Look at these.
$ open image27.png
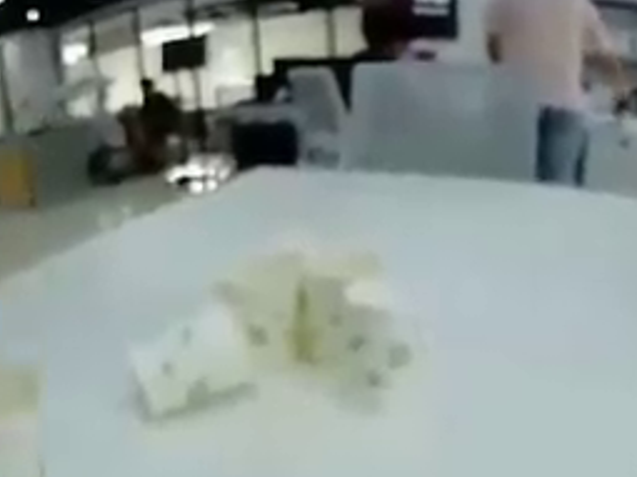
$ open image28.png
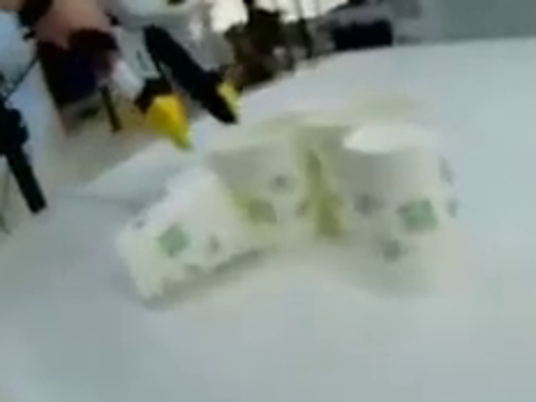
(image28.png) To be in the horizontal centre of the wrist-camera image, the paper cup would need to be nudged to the left.
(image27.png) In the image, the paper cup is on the left.
